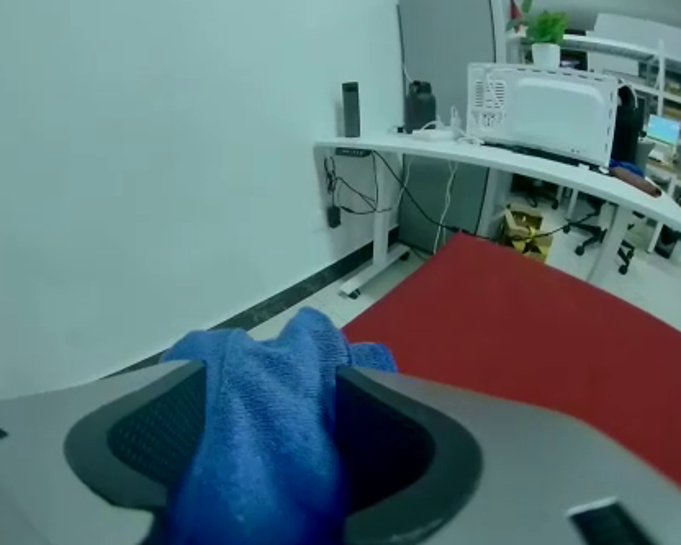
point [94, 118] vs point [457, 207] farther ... point [457, 207]
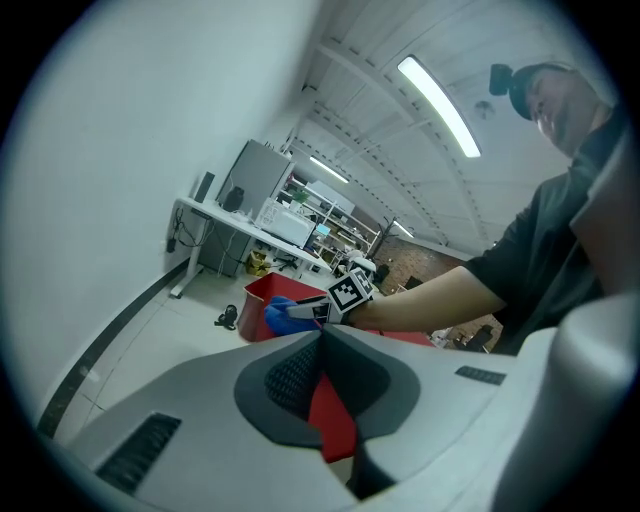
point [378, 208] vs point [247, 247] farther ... point [378, 208]
